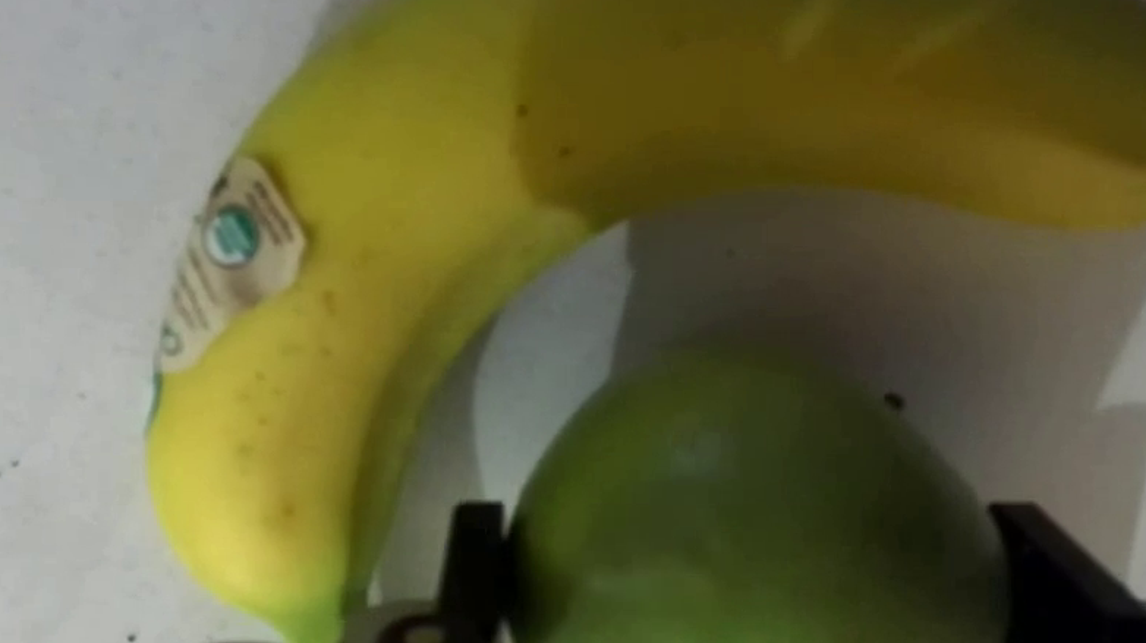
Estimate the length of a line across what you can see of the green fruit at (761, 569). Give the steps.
Real size: about 6.7 cm
Edge pixels: (516, 568), (1003, 571)
Size in the image = sqrt((1003 - 516)^2 + (571 - 568)^2) = 487 px
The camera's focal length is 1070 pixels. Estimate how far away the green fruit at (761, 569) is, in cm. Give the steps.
Distance = focal length * real size / size in the image = 1070 * 6.7 / 487 = 14.7 cm
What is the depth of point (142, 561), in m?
0.185
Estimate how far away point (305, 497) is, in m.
0.153
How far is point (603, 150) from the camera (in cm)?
14.2
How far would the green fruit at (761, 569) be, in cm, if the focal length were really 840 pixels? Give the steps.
Distance = focal length * real size / size in the image = 840 * 6.7 / 487 = 11.6 cm
